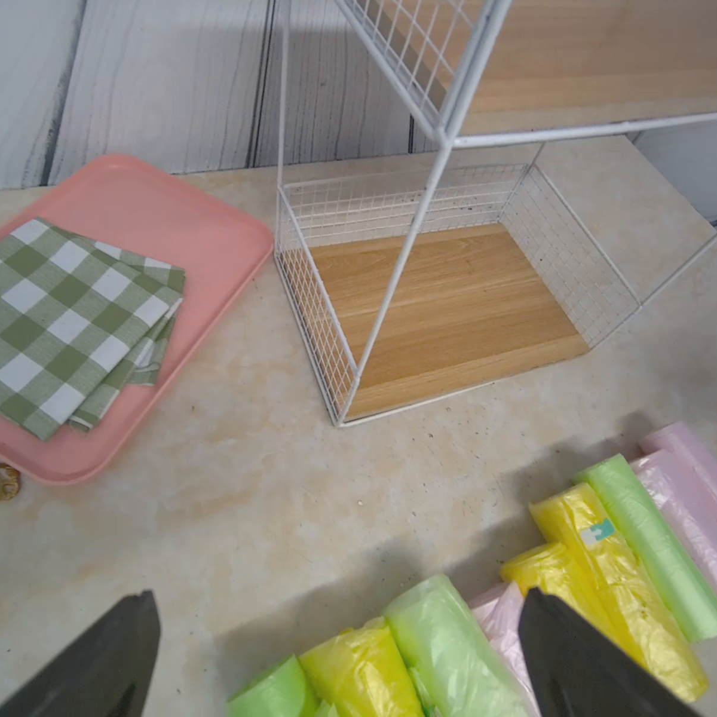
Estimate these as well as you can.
- Which direction, right or left, would a robot push the pink tray near column 120, row 202 to get it to the green roll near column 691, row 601?
[a] left [b] right
- b
- Looking at this shot, is the green-white checkered cloth near column 45, row 324 on the right side of the fingertips?
[a] No [b] Yes
- a
- The green roll is the goal: which vertical direction on screen gets the pink tray near column 120, row 202 there?
[a] up [b] down
- b
- In screen terms, is the green roll up or down from the green-white checkered cloth near column 45, row 324?
[a] down [b] up
- a
- Which is true of the green roll compared with the pink tray near column 120, row 202: it is farther from the camera, or it is closer to the camera?
[a] farther [b] closer
- b
